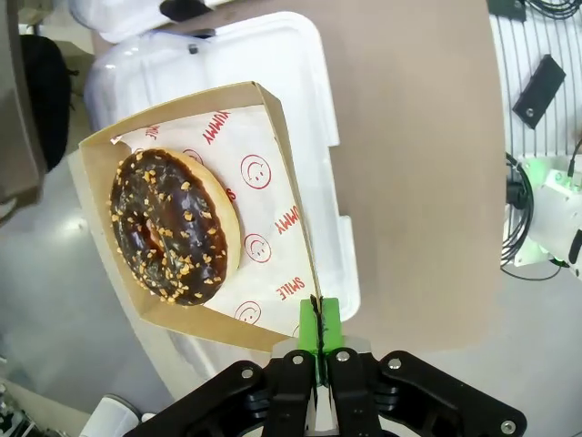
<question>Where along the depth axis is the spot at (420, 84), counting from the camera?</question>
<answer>Approx. 385 mm</answer>
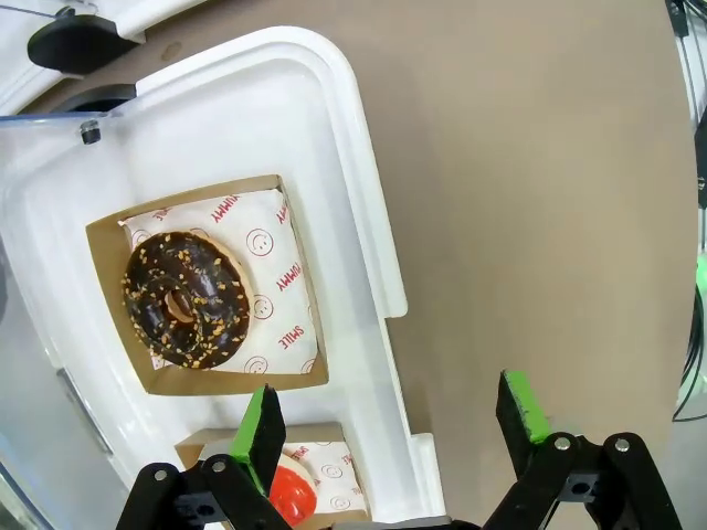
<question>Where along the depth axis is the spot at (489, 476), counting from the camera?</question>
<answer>Approx. 307 mm</answer>
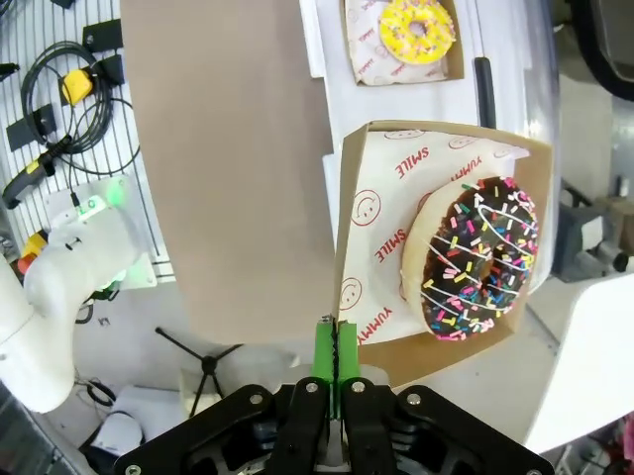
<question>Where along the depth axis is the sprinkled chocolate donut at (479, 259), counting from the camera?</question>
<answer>Approx. 169 mm</answer>
